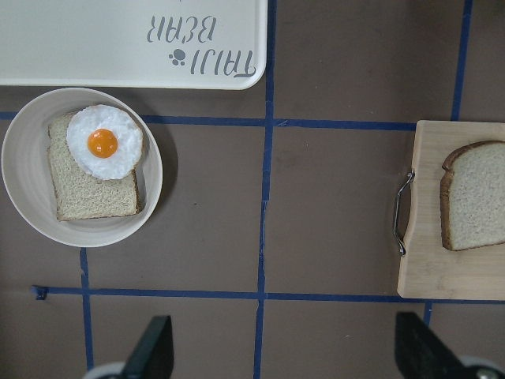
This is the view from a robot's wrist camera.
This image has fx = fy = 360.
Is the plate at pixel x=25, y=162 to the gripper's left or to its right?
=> left
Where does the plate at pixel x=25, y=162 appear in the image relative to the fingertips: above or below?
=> above
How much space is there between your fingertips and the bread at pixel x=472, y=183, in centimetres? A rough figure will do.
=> 40
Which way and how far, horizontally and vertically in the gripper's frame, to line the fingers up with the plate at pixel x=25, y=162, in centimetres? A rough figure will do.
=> left 30, then up 6
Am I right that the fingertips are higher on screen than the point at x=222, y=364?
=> yes
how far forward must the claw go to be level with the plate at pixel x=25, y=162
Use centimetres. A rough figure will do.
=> 31
